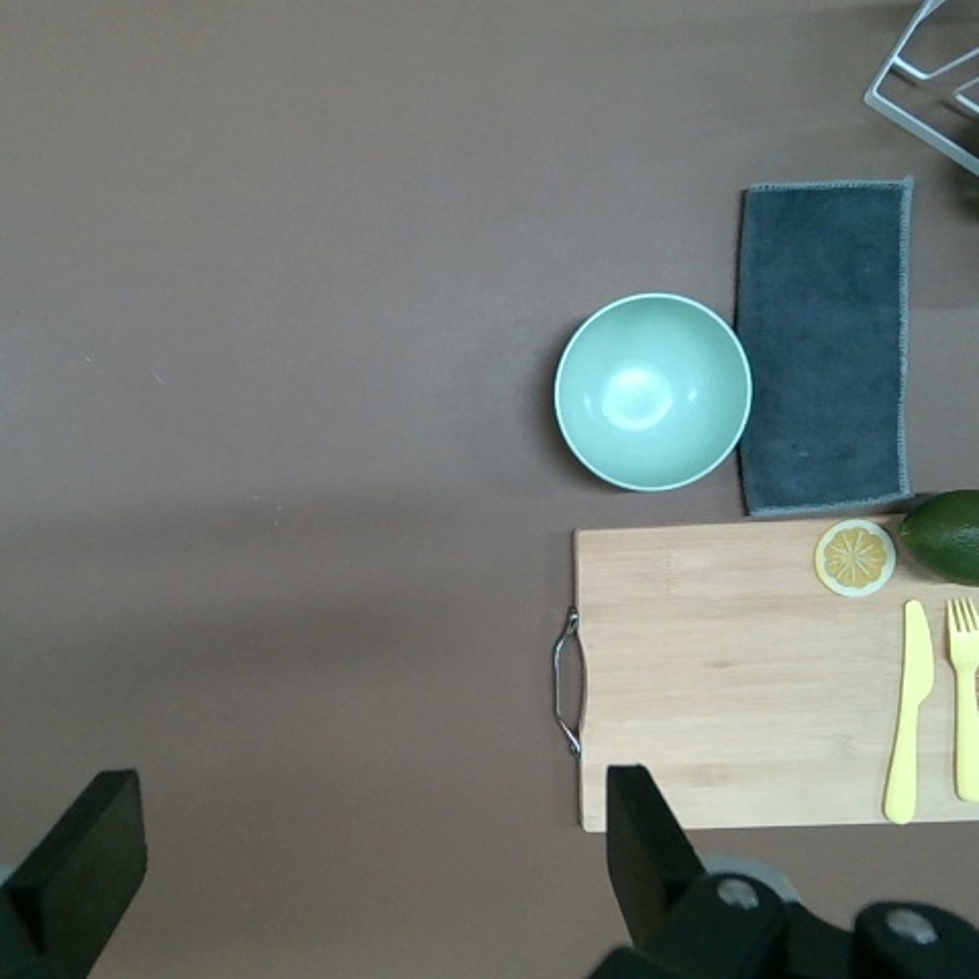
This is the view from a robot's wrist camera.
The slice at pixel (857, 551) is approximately 6 centimetres in width.
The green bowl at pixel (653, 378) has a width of 13 centimetres.
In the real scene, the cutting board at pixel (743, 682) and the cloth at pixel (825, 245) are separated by 33 centimetres, point to point.
